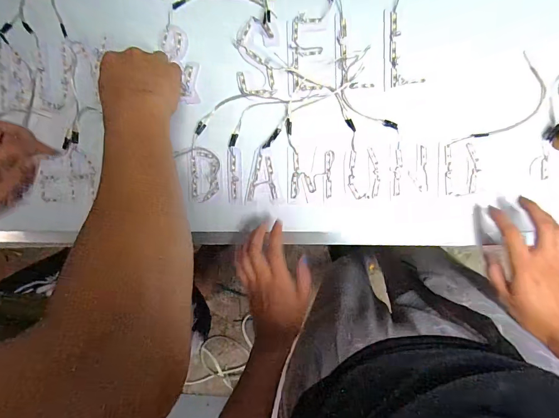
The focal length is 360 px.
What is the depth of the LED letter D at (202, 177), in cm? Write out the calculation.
Edge pixels: (202, 147), (202, 202)
Real size ≈ 8.1 cm
Apparent size = 202 − 147 = 55 px
Distance = focal length × real size ÷ apparent size = 360 × 8.1 ÷ 55 = 53.0 cm
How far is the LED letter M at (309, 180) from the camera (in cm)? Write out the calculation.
Edge pixels: (315, 148), (315, 199)
Real size ≈ 7.2 cm
Apparent size = 199 − 148 = 51 px
Distance = focal length × real size ÷ apparent size = 360 × 7.2 ÷ 51 = 50.8 cm
